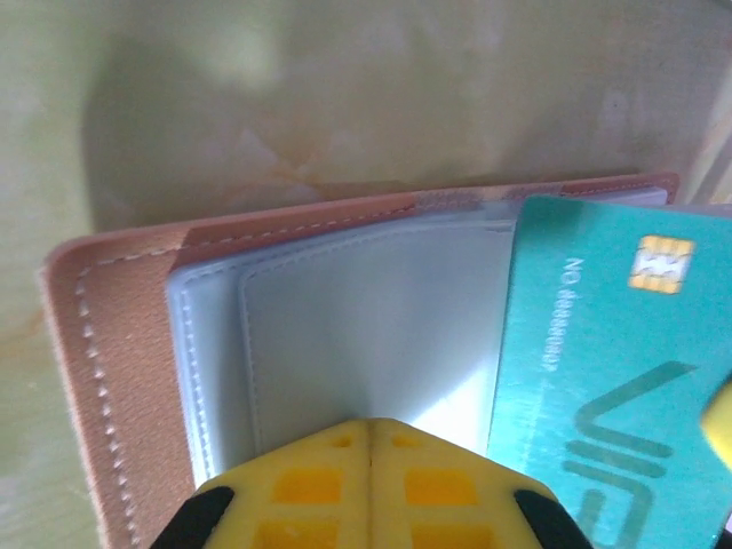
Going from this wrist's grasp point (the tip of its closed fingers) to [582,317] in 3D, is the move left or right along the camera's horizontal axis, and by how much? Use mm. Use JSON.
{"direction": "right", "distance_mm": 44}

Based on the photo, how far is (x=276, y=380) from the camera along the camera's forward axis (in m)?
0.073

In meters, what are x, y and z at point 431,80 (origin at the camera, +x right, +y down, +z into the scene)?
(0.012, -0.035, 0.081)

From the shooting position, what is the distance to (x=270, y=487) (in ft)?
0.216

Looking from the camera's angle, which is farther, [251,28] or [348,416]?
[348,416]

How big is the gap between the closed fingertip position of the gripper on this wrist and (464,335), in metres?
0.026

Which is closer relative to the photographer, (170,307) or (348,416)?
(170,307)

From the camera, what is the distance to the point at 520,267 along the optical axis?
9.6 cm

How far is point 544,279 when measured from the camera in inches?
3.73

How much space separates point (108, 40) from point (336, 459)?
0.219ft

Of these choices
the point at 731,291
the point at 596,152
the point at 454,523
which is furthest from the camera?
the point at 596,152

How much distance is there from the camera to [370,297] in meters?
0.080

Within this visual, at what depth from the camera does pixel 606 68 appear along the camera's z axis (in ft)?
0.355

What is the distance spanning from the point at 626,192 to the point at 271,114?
0.326 feet

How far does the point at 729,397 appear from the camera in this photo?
0.086 metres

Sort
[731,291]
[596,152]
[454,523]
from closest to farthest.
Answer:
[454,523]
[731,291]
[596,152]

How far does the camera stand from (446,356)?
0.318 feet

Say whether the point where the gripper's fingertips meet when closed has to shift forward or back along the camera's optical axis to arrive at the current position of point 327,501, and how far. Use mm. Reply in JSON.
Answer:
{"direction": "back", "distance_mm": 28}

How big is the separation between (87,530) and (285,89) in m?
0.076

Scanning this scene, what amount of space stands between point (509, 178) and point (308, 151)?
0.051 m

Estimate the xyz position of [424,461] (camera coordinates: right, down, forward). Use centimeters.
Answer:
(1.0, 3.0, 7.3)

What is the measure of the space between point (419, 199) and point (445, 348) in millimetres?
33

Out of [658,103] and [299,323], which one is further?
[658,103]

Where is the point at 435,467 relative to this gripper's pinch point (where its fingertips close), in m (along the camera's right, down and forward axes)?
(0.010, 0.001, -0.024)

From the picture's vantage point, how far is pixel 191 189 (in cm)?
6.4

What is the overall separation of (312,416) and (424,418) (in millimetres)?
30

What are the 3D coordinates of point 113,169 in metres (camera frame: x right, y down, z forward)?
(-0.033, -0.013, 0.058)
